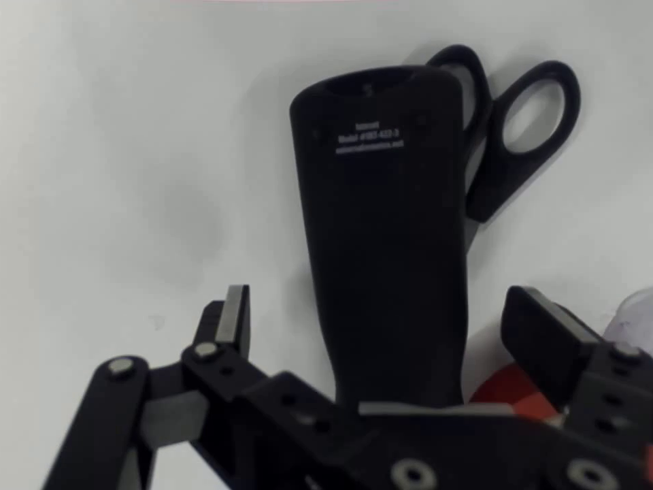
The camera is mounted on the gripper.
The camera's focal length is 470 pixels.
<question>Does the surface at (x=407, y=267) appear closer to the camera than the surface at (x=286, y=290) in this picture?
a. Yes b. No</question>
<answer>a. Yes</answer>
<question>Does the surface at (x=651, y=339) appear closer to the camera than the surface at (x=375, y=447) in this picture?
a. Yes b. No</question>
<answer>b. No</answer>
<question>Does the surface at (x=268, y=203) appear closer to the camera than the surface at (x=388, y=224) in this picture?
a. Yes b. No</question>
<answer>b. No</answer>
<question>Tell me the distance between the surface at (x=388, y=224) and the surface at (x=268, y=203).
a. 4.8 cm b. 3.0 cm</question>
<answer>a. 4.8 cm</answer>
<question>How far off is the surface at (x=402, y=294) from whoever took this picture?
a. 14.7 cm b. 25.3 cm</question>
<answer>a. 14.7 cm</answer>
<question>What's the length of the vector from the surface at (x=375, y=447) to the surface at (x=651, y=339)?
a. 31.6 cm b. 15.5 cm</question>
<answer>b. 15.5 cm</answer>
